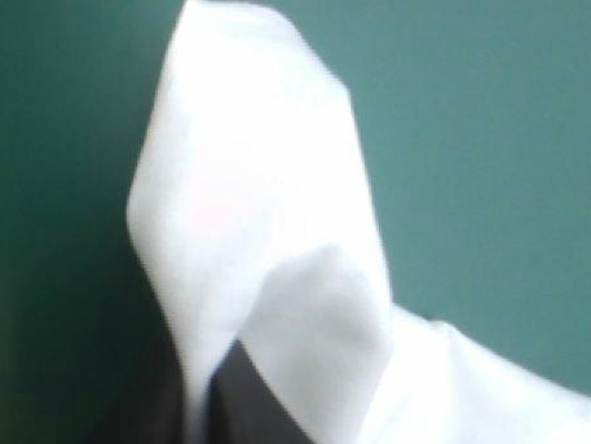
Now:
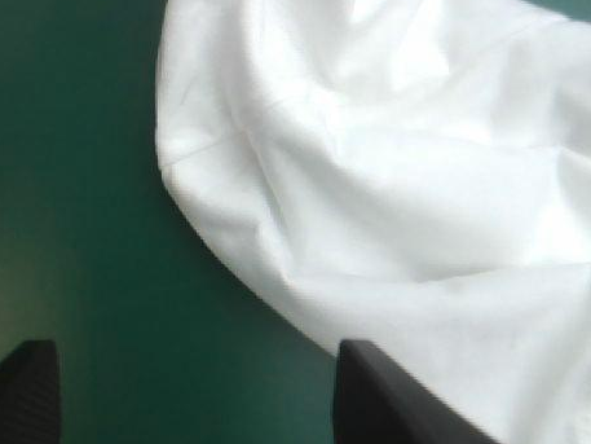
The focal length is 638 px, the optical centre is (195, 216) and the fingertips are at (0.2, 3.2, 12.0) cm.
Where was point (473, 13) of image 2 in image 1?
[495, 412]
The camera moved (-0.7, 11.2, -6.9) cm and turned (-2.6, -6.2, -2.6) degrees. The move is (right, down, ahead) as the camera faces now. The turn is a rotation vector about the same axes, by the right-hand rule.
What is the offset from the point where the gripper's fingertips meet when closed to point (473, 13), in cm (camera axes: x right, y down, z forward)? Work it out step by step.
Same point in image 1: (495, 412)
Lens distortion: small
With the camera's turn undone = (495, 412) rotated by (2.6, 6.2, 2.6) degrees = (570, 407)
Disparity in y = 407 - 13 = 394 px
Pixels from centre = 407 - 216 = 191 px
Depth = (focal length * move down - pixels from centre * move ahead) / disparity = (638 * 11.2 - 191 * (-6.9)) / 394 = (7145.6 - (-1317.9)) / 394 = 8463.5 / 394 = 21.5 cm
Right of the camera = (x - centre x) * depth / focal length = (473 - 195) * 21.5 / 638 = 9.4 cm
Down from the camera = (y - centre y) * depth / focal length = (13 - 216) * 21.5 / 638 = -6.8 cm
Offset = (right, down, depth) - fingertips = (9.4, -6.8, 21.5) - (0.2, 3.2, 12.0) = (9.2, -10.0, 9.5) cm
Would the fingertips close on that exact spot? no
